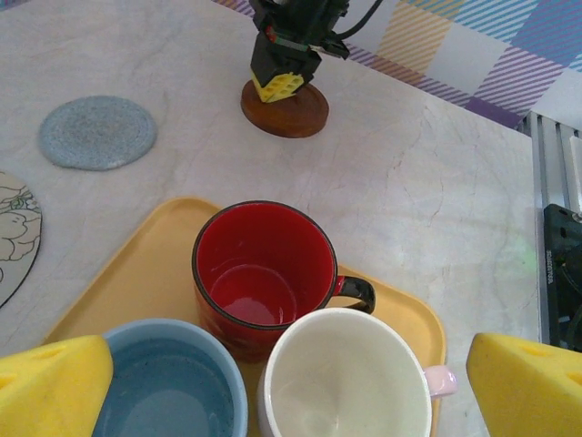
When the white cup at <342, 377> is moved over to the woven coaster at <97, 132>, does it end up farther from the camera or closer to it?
farther
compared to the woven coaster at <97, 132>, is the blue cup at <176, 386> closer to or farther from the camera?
closer
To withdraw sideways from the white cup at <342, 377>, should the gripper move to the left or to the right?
left
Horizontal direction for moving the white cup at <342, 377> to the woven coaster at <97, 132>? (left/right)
left
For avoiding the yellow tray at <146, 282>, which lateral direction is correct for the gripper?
right
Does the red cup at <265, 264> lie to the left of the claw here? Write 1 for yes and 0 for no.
1
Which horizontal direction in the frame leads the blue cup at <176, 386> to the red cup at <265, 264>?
right
